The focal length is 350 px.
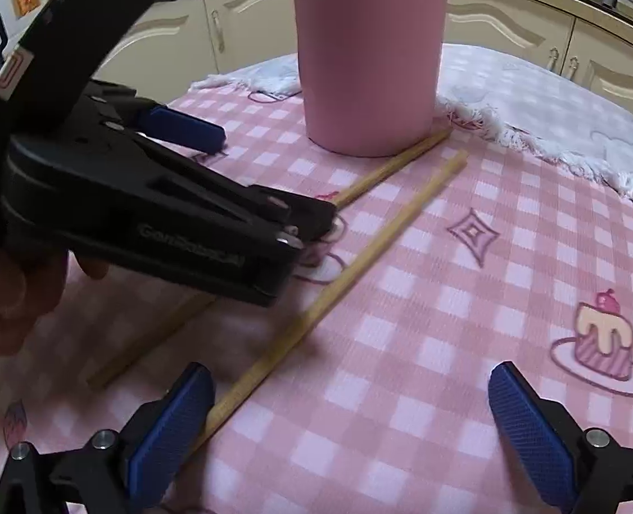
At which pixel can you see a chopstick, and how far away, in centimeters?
(339, 289), 13.5 centimeters

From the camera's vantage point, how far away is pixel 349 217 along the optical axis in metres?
0.16

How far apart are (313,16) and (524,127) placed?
0.16m

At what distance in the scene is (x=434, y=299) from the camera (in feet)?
0.42

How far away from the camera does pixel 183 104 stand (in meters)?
0.26

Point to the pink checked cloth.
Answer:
[406, 374]

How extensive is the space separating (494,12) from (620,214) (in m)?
0.69

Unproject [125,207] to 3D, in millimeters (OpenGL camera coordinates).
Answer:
(-42, 11, -67)

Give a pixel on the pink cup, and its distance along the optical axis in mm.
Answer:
(370, 53), 141 mm

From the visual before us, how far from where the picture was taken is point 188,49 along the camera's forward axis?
2.731 ft

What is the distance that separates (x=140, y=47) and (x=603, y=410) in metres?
1.10

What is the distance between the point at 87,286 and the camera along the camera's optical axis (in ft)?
0.49

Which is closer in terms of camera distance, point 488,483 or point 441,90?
point 488,483

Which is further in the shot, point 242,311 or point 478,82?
point 478,82

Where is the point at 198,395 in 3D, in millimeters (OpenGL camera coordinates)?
(-38, -43, -99)

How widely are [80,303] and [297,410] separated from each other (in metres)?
0.12

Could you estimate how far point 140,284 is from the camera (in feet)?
0.48

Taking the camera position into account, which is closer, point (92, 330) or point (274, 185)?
point (92, 330)

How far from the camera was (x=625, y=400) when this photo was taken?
0.09 meters

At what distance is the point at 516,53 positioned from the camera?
1.868 ft
